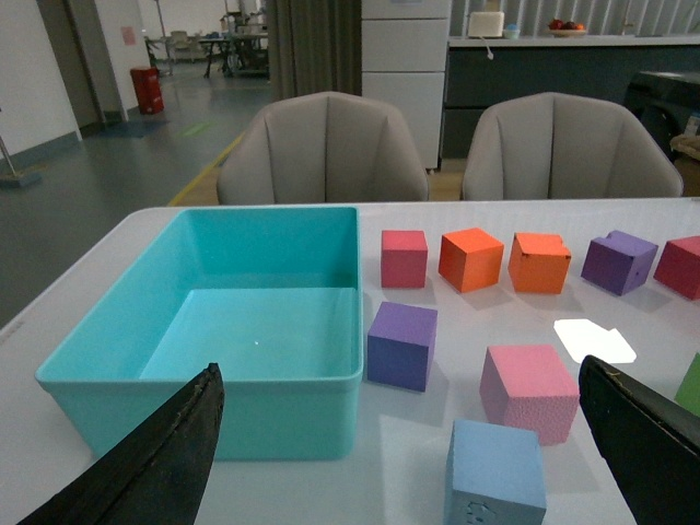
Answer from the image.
the lighter blue block at pixel column 492, row 474 depth estimate: 284 mm
the spot at pixel column 466, row 496 distance from viewpoint: 276 mm
depth of the spot at pixel column 504, row 313: 544 mm
